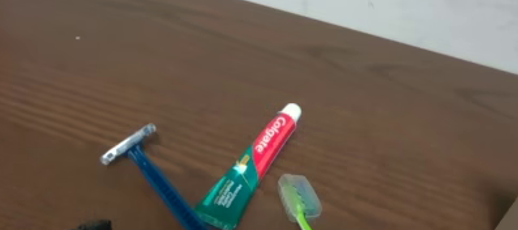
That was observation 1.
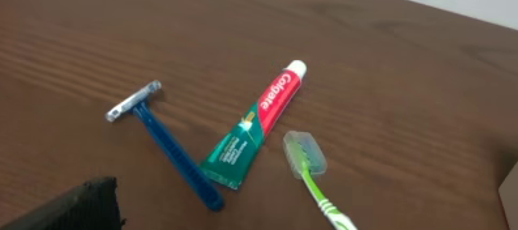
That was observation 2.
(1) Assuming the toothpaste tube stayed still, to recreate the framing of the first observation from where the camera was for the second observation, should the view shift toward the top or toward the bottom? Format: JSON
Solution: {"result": "toward the top"}
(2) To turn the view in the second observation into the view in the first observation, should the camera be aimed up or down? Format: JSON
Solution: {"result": "up"}
